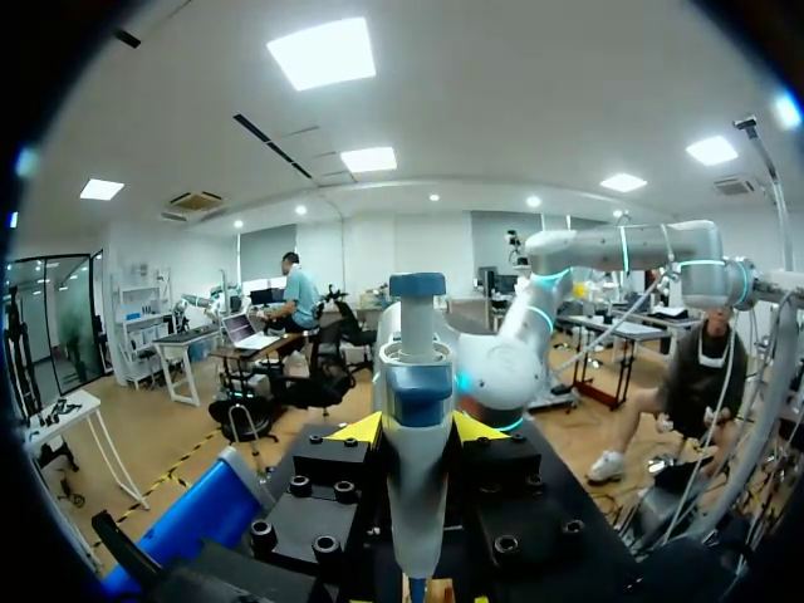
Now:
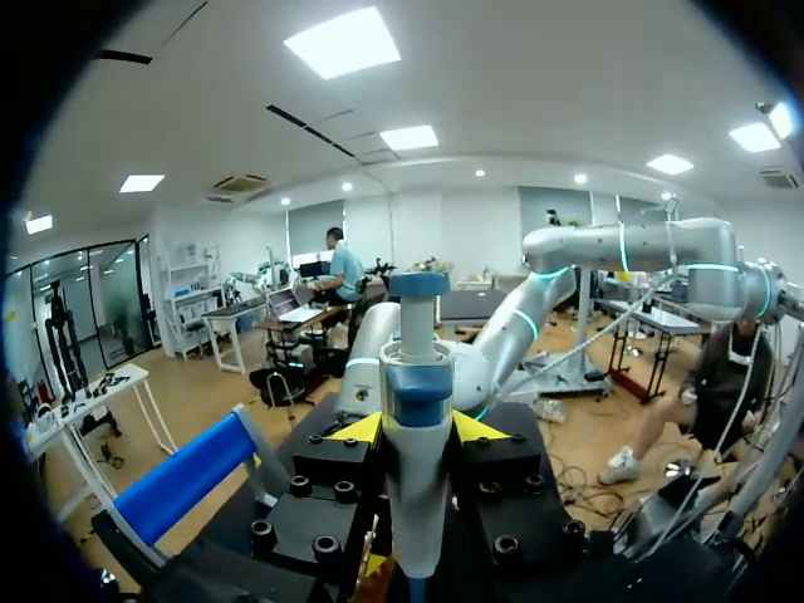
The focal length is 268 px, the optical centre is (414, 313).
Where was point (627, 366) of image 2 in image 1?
[590, 377]
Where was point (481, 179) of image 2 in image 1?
[435, 203]
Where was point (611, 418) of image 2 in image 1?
[583, 427]
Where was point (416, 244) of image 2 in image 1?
[368, 270]
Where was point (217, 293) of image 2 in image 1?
[168, 318]
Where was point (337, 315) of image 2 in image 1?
[293, 343]
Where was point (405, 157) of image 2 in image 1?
[361, 180]
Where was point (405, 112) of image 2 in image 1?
[368, 132]
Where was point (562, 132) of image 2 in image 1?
[520, 155]
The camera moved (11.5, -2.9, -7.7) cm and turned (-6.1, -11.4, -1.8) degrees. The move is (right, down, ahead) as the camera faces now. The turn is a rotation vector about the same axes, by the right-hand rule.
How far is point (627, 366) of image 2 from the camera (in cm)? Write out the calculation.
In image 1: (590, 377)
Lens distortion: too large to triangulate
Estimated depth ≈ 228.6 cm
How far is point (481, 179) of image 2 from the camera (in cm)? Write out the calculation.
In image 1: (435, 203)
Lens distortion: too large to triangulate
Estimated depth ≈ 438.6 cm
